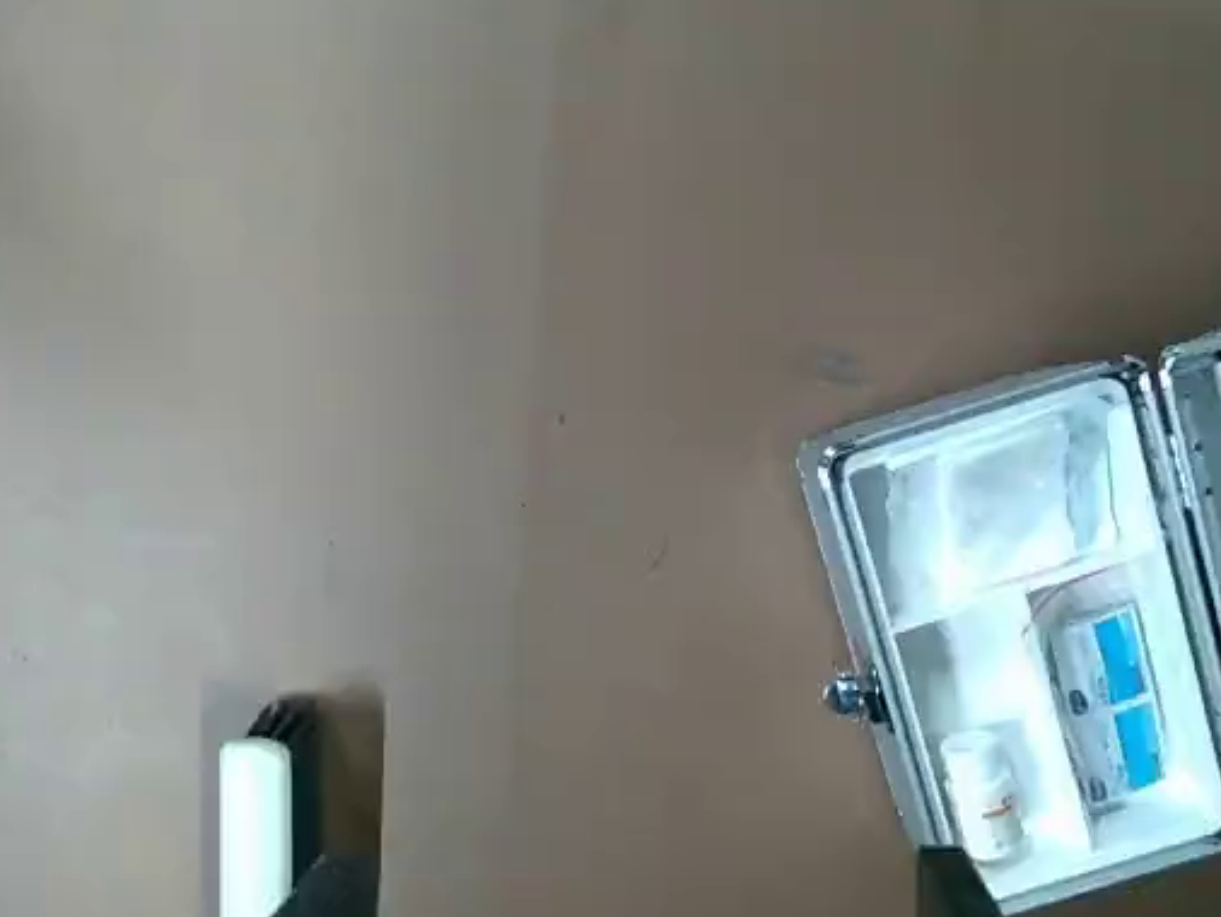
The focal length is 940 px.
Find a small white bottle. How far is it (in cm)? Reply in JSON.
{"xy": [983, 790], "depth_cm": 46.4}
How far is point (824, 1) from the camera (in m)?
0.524
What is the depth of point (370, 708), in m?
0.563
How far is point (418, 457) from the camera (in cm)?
54.7
